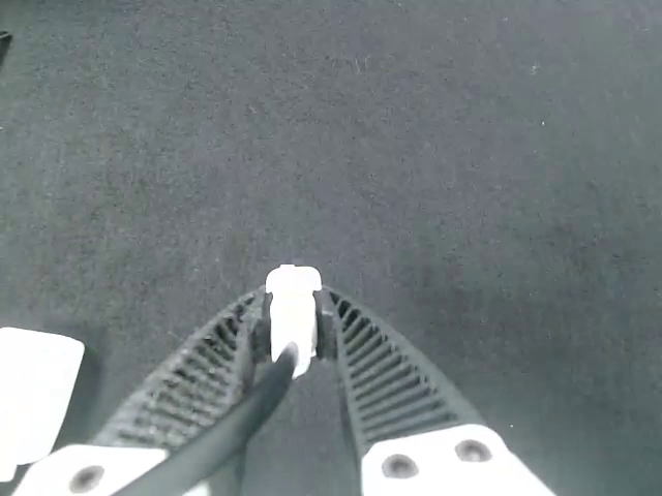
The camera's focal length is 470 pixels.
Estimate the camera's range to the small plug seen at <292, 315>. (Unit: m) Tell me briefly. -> Maybe 0.121 m.
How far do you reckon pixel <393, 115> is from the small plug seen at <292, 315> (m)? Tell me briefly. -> Straight line: 0.158 m.
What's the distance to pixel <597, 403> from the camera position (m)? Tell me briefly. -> It's roughly 0.201 m from the lens.
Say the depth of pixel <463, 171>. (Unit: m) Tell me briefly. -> About 0.237 m.
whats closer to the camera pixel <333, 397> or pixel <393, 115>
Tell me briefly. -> Pixel <333, 397> sits closer.
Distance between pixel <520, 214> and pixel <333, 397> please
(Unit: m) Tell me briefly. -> Best guess: 0.125 m.
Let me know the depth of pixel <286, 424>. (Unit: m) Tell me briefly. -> About 0.196 m.
